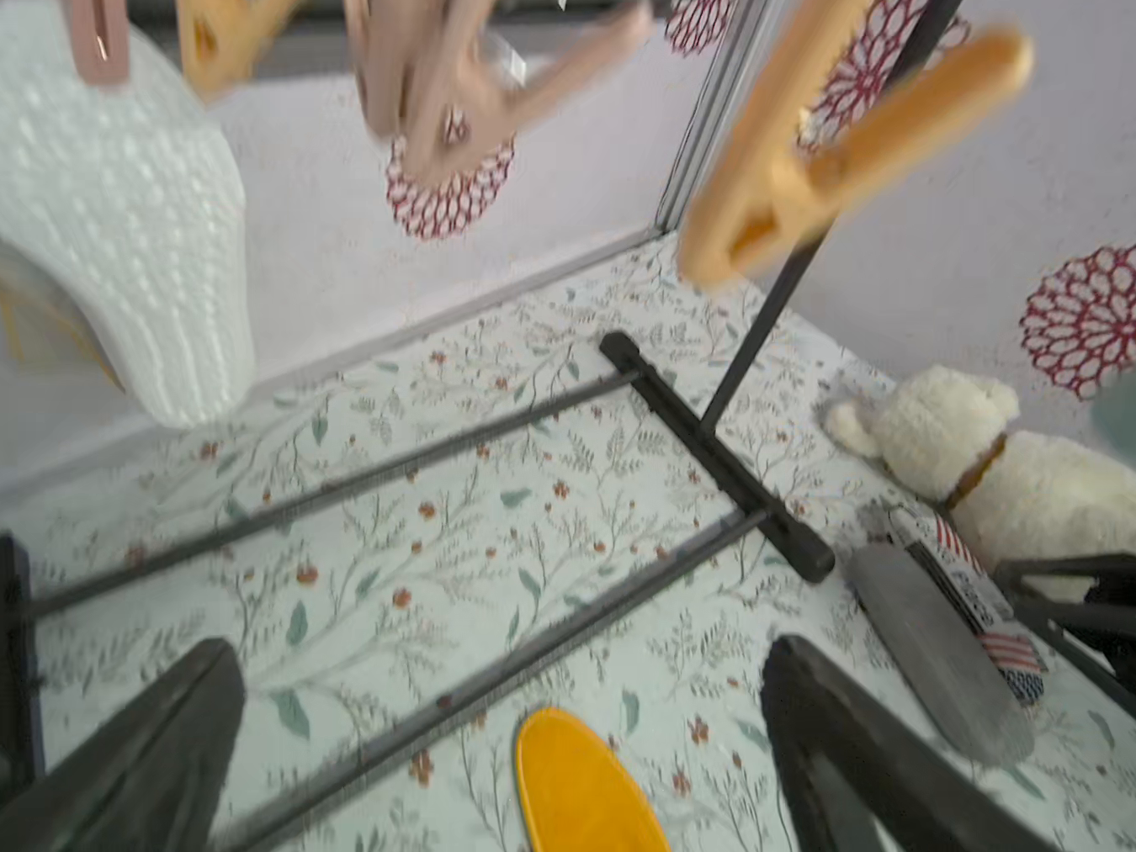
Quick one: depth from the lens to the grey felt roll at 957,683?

about 42.9 centimeters

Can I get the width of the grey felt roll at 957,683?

about 6.5 centimeters

